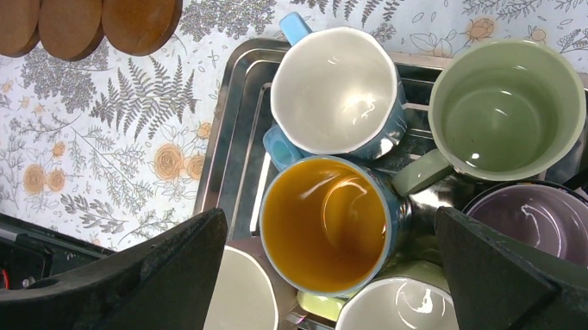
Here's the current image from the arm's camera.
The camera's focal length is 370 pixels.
> Sideways adjustment for the pale green mug at (507,96)?
14.1 centimetres to the right.
> To get my fingers lined up with the mauve mug at (542,213), which way and how far do I move sideways?
15.9 centimetres to the right.
> Moving forward 40 centimetres along where it's aimed, does the hand stay short of the pale green mug at (507,96)? Reply YES or NO.
NO.
